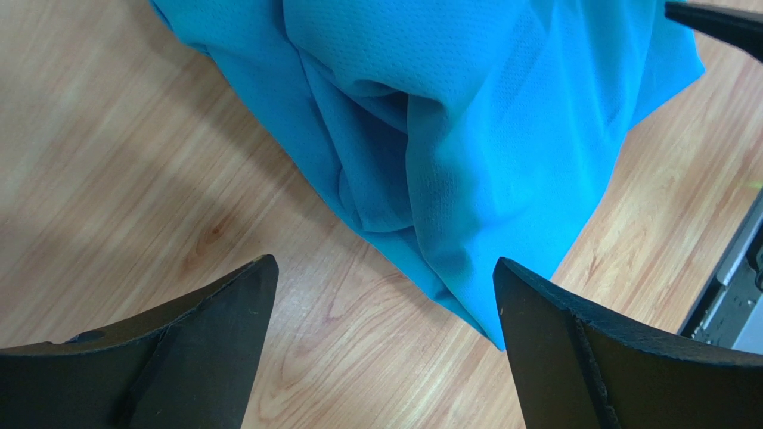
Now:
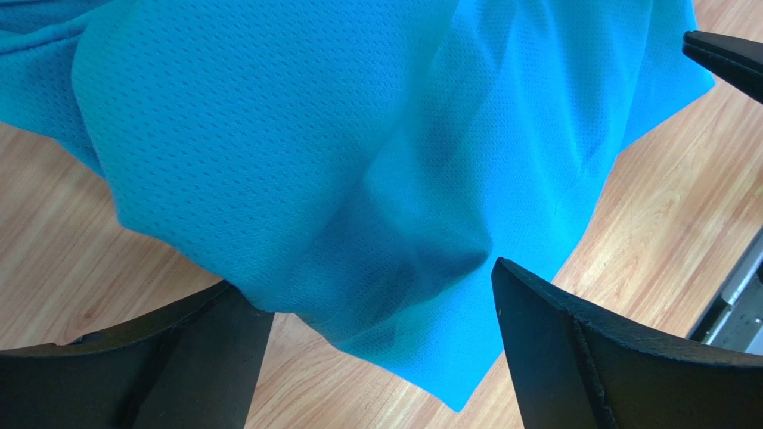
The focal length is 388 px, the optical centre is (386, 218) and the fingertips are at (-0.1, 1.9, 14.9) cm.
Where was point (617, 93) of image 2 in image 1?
[631, 69]
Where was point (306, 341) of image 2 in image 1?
[379, 276]
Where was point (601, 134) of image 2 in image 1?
[619, 102]
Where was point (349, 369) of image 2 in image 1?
[411, 308]
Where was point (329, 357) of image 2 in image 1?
[396, 295]
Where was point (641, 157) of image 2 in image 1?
[646, 134]
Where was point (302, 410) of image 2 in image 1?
[372, 345]
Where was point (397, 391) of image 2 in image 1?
[449, 336]
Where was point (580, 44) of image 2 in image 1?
[604, 23]
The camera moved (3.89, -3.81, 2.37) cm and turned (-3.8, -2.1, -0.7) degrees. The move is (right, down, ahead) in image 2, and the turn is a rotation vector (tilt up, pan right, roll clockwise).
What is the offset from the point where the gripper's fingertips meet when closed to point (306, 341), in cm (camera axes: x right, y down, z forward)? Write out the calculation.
In image 1: (379, 276)
Lens distortion: small
With the camera's turn undone = (379, 276) rotated by (3.8, 2.1, 0.7) degrees = (393, 250)
Disparity in y = 250 − 341 = -91 px
Pixels from centre = 250 − 218 = 32 px
Depth = (focal length × move down − pixels from centre × move ahead) / disparity = (388 × (-3.81) − 32 × 2.37) / (-91) = (-1478.28 − 75.84) / (-91) = -1554.12 / (-91) = 17.1 cm
Right of the camera = (x − centre x) × depth / focal length = (306 − 386) × 17.1 / 388 = -3.5 cm
Down from the camera = (y − centre y) × depth / focal length = (341 − 218) × 17.1 / 388 = 5.4 cm
From the fingertips = (right, down, depth) − fingertips = (-3.5, 5.4, 17.1) − (-0.1, 1.9, 14.9) = (-3.4, 3.5, 2.2) cm
If I closed now, would that point be between the fingertips? no
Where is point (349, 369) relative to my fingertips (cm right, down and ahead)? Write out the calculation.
In image 1: (411, 308)
Lens distortion: small
With the camera's turn undone = (411, 308) rotated by (3.8, 2.1, 0.7) degrees = (424, 282)
Disparity in y = 282 − 369 = -87 px
Pixels from centre = 282 − 218 = 64 px
Depth = (focal length × move down − pixels from centre × move ahead) / disparity = (388 × (-3.81) − 64 × 2.37) / (-87) = (-1478.28 − 151.68) / (-87) = -1629.96 / (-87) = 18.7 cm
Right of the camera = (x − centre x) × depth / focal length = (349 − 386) × 18.7 / 388 = -1.8 cm
Down from the camera = (y − centre y) × depth / focal length = (369 − 218) × 18.7 / 388 = 7.3 cm
From the fingertips = (right, down, depth) − fingertips = (-1.8, 7.3, 18.7) − (-0.1, 1.9, 14.9) = (-1.7, 5.4, 3.8) cm
If I closed now, would that point be between the fingertips? no
